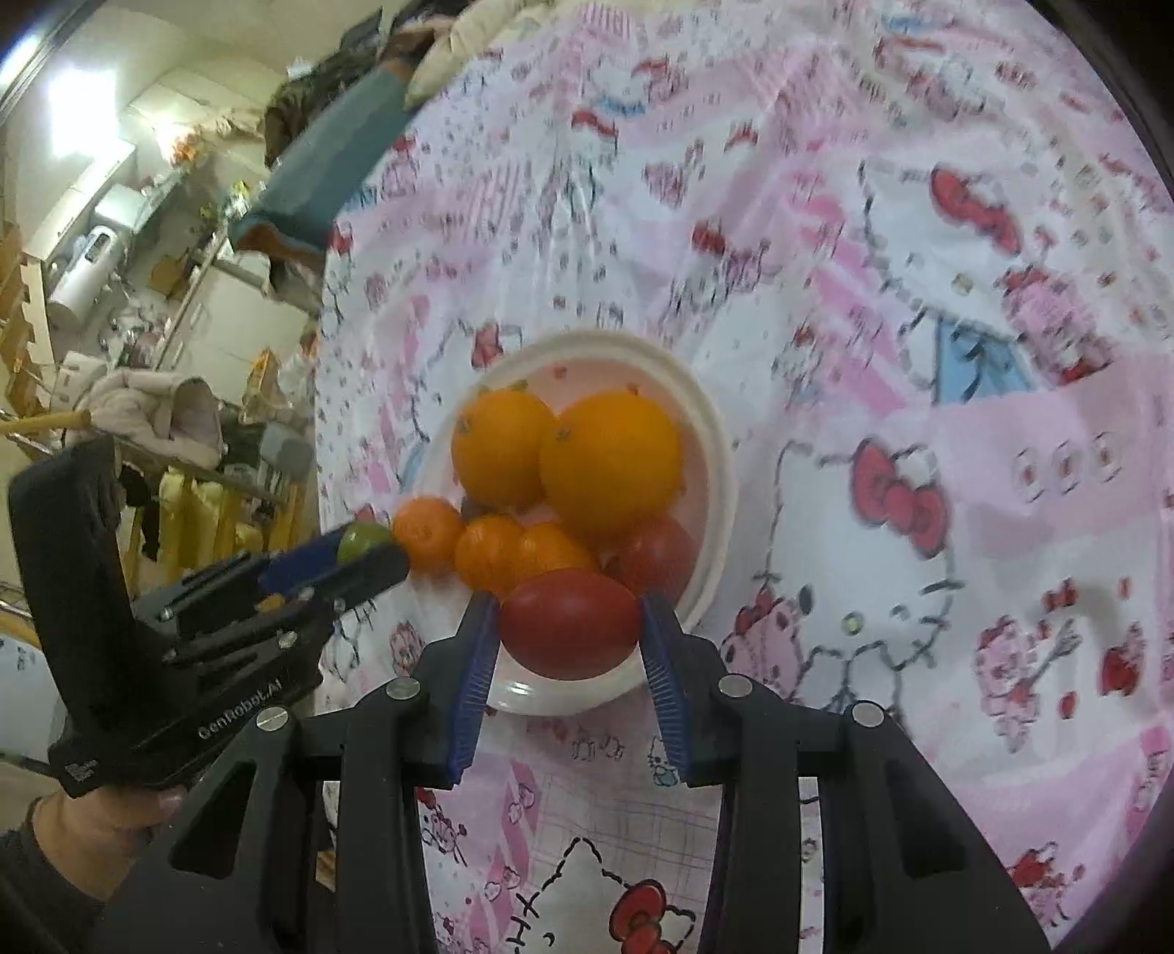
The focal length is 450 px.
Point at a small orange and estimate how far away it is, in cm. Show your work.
Position in the image: (430, 528)
Opposite edges: (414, 571), (436, 496)
Apparent size = sqrt((436 - 414)**2 + (571 - 496)**2) = 78 px
True size ~ 4.4 cm
Distance from the camera = focal length * true size / apparent size = 450 * 4.4 / 78 = 25.4 cm
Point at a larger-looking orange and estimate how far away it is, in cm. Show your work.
Position in the image: (613, 459)
Opposite edges: (548, 502), (674, 423)
Apparent size = sqrt((674 - 548)**2 + (502 - 423)**2) = 149 px
True size ~ 6.2 cm
Distance from the camera = focal length * true size / apparent size = 450 * 6.2 / 149 = 18.7 cm
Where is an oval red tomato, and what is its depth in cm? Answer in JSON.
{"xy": [569, 624], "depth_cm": 12.1}
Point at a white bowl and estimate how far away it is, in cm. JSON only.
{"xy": [569, 365], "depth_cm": 24.2}
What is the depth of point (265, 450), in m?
1.663
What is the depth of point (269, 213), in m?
0.342
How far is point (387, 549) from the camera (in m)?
0.176
